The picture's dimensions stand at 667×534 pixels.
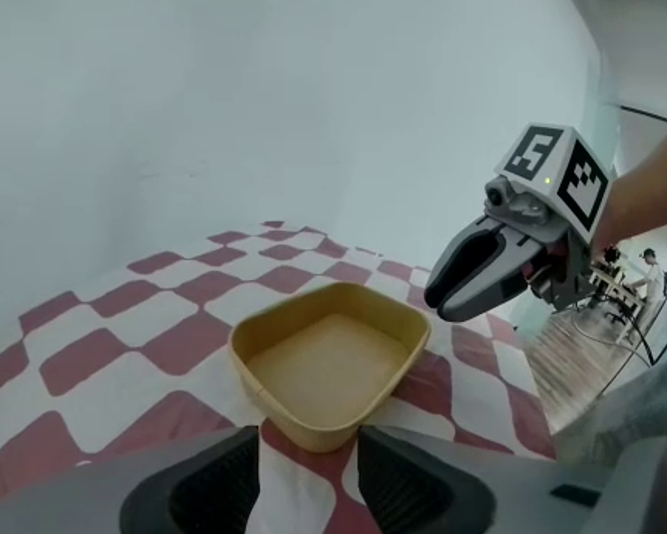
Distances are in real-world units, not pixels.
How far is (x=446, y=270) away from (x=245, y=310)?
228 millimetres

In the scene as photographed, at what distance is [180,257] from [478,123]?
1100 millimetres

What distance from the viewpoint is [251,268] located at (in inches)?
14.35

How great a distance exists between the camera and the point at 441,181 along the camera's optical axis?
85.4 centimetres

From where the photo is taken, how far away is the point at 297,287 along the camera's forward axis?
13.13 inches

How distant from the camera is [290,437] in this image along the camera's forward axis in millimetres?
126

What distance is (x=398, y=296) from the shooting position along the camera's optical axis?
36.5 cm

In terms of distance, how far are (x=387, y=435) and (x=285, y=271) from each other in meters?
0.32

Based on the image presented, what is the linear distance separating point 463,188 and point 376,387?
974 millimetres

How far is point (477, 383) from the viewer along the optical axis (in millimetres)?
211

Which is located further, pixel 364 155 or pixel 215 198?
pixel 364 155

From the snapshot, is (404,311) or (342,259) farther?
(342,259)

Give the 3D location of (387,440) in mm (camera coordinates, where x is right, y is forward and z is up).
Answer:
(21, 69, -61)

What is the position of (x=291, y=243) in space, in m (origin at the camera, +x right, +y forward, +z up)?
(-0.089, 0.504, 0.051)

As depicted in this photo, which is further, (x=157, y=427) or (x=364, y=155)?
(x=364, y=155)

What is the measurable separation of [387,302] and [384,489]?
149 millimetres

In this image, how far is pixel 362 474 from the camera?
77 mm

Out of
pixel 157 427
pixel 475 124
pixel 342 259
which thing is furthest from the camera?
pixel 475 124

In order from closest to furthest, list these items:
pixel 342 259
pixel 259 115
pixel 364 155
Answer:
pixel 342 259
pixel 259 115
pixel 364 155

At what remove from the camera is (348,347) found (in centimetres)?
18.2

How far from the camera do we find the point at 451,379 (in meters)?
0.21

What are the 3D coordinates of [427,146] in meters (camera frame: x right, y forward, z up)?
(0.328, 0.779, 0.427)

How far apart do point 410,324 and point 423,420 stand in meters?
0.08
